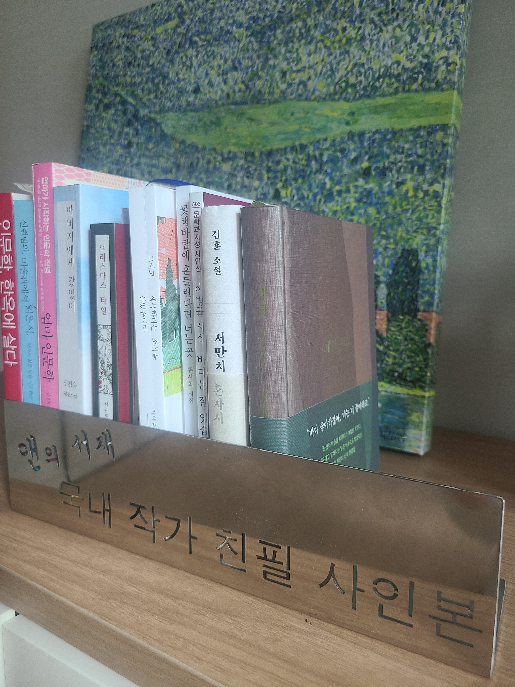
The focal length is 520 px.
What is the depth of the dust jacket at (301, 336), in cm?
30.8
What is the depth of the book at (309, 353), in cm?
30.8
